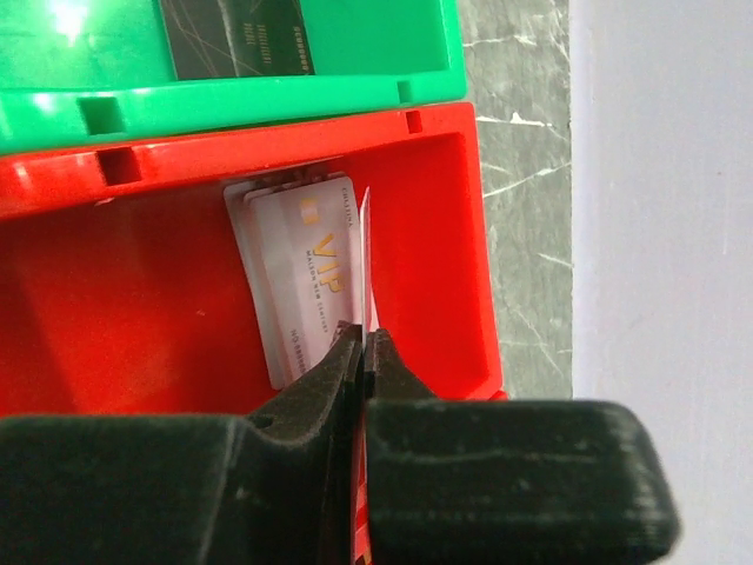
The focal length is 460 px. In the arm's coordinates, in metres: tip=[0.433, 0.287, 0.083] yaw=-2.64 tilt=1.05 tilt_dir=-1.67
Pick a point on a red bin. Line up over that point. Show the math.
Red bin: at (118, 294)
Where the gripper would land: (276, 310)
Gap right in the image ≈ -0.056 m
Gap up in the image ≈ 0.010 m
Image right, in the arm's axes = (cos(yaw), sin(yaw)) = (cos(-2.64), sin(-2.64)) = (-0.877, -0.481)
Image up, in the arm's axes = (-sin(yaw), cos(yaw)) = (0.481, -0.877)
Move = gap right × image right + gap up × image up = -0.056 × (-0.877, -0.481) + 0.010 × (0.481, -0.877) = (0.054, 0.018) m
Target = tip + move = (0.433, 0.287) + (0.054, 0.018) = (0.487, 0.305) m
Length of the move = √(0.054² + 0.018²) = 0.057 m
Lined up before moving (within 0.02 m)? 0.057 ≥ 0.02, so no
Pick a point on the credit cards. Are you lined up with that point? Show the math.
Credit cards: at (304, 283)
Where the gripper would land: (276, 310)
Gap right in the image ≈ 0.013 m
Gap up in the image ≈ 0.011 m
Image right, in the arm's axes = (cos(yaw), sin(yaw)) = (cos(-2.64), sin(-2.64)) = (-0.877, -0.481)
Image up, in the arm's axes = (-sin(yaw), cos(yaw)) = (0.481, -0.877)
Move = gap right × image right + gap up × image up = 0.013 × (-0.877, -0.481) + 0.011 × (0.481, -0.877) = (-0.006, -0.016) m
Target = tip + move = (0.433, 0.287) + (-0.006, -0.016) = (0.427, 0.271) m
Length of the move = √((-0.006)² + (-0.016)²) = 0.017 m
Lined up (within 0.02 m)? 0.017 < 0.02, so yes
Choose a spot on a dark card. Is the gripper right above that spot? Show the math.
Dark card: at (235, 35)
Where the gripper would land: (276, 310)
Gap right in the image ≈ -0.012 m
Gap up in the image ≈ 0.109 m
Image right, in the arm's axes = (cos(yaw), sin(yaw)) = (cos(-2.64), sin(-2.64)) = (-0.877, -0.481)
Image up, in the arm's axes = (-sin(yaw), cos(yaw)) = (0.481, -0.877)
Move = gap right × image right + gap up × image up = -0.012 × (-0.877, -0.481) + 0.109 × (0.481, -0.877) = (0.063, -0.090) m
Target = tip + move = (0.433, 0.287) + (0.063, -0.090) = (0.496, 0.197) m
Length of the move = √(0.063² + (-0.090)²) = 0.110 m
Lined up (within 0.02 m)? 0.110 ≥ 0.02, so no
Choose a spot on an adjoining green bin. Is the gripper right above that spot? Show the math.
Adjoining green bin: at (353, 94)
Where the gripper would land: (276, 310)
Gap right in the image ≈ -0.013 m (measured in the arm's xy plane; from this camera angle, the point appears right of the landing spot)
Gap up in the image ≈ 0.071 m
Image right, in the arm's axes = (cos(yaw), sin(yaw)) = (cos(-2.64), sin(-2.64)) = (-0.877, -0.481)
Image up, in the arm's axes = (-sin(yaw), cos(yaw)) = (0.481, -0.877)
Move = gap right × image right + gap up × image up = -0.013 × (-0.877, -0.481) + 0.071 × (0.481, -0.877) = (0.046, -0.056) m
Target = tip + move = (0.433, 0.287) + (0.046, -0.056) = (0.479, 0.231) m
Length of the move = √(0.046² + (-0.056)²) = 0.072 m
Lined up (within 0.02 m)? 0.072 ≥ 0.02, so no
